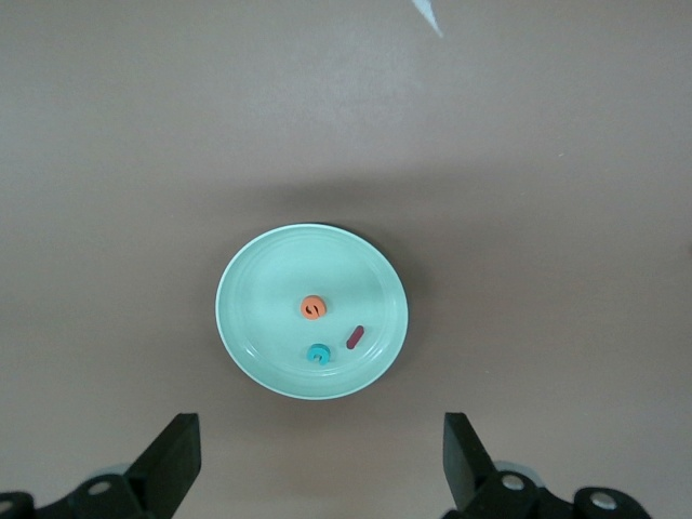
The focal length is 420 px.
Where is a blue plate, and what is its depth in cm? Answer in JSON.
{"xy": [296, 356], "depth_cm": 46.6}
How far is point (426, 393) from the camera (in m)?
0.484
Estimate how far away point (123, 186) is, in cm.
41.6
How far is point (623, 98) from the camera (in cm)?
38.4
